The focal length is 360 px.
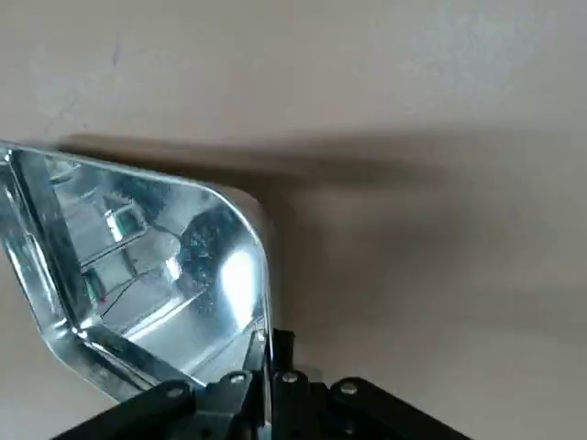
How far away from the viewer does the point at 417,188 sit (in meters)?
0.186

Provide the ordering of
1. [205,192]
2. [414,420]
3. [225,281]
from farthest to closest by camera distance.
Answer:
[225,281] → [205,192] → [414,420]

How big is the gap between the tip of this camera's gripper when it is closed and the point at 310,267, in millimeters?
73

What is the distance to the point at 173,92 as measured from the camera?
0.714 feet

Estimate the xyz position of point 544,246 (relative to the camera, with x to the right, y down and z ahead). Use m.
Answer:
(0.123, 0.012, 0.173)

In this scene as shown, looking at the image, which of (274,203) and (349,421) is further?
(274,203)

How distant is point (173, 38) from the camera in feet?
0.680

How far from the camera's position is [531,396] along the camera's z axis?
0.647 ft

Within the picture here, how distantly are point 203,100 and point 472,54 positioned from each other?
0.146 metres

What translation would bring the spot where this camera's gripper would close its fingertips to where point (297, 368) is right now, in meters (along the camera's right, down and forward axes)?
(0.011, 0.049, 0.092)

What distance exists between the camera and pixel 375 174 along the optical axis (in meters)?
0.191

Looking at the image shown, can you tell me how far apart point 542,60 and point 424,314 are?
13.8 centimetres

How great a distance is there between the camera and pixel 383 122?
182 millimetres

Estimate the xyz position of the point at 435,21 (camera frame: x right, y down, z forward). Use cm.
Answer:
(6.4, -9.2, 16.1)

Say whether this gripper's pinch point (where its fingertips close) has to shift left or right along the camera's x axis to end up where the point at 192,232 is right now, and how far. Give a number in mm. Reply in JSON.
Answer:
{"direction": "left", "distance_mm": 58}

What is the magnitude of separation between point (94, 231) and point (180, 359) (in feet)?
0.391

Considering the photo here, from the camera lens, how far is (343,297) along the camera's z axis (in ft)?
0.720

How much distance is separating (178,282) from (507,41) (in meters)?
0.238

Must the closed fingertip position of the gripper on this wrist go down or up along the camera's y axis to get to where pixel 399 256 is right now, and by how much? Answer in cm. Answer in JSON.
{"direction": "up", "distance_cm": 3.5}

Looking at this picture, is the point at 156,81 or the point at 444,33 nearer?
the point at 444,33

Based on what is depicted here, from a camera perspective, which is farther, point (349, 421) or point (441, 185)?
point (441, 185)

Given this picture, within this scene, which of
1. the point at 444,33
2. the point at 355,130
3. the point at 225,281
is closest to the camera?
the point at 444,33

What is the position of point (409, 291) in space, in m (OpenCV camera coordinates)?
(0.066, 0.041, 0.204)

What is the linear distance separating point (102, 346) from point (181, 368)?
9.2 centimetres

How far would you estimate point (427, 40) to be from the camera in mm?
164

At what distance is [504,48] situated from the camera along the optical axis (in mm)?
155

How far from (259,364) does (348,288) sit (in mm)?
106
